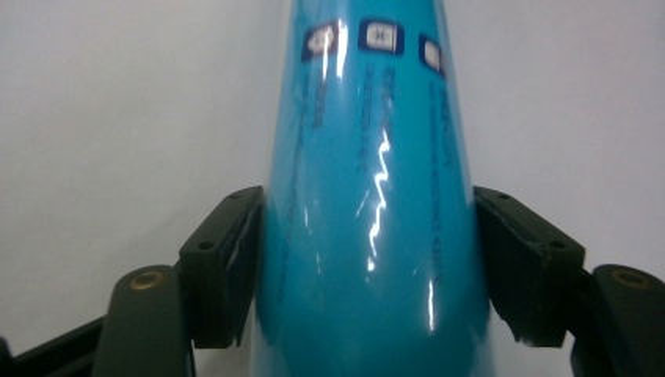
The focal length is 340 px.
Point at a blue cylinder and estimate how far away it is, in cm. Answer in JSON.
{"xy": [372, 308], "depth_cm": 6.2}
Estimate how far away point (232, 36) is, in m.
0.153
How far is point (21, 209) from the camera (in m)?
0.112
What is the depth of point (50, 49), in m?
0.136
